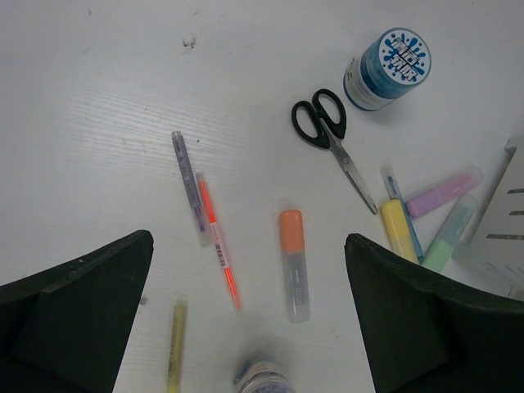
To drag a cursor across this photo from the thin orange-red pen at <205, 194> to the purple pen at <464, 180>, which way would you move the mouse, left or right?
right
After releasing the thin orange-red pen at <205, 194>, which way in the camera image should the wrist move to get to the scissors, right or left?
right
Where would the purple pen at <464, 180> land, bottom or top, once the image is given a quarter-turn clockwise?
bottom
The blue tin at <394, 65> would fall on which page of a book spread, right or left, if the image is printed as-is?
right
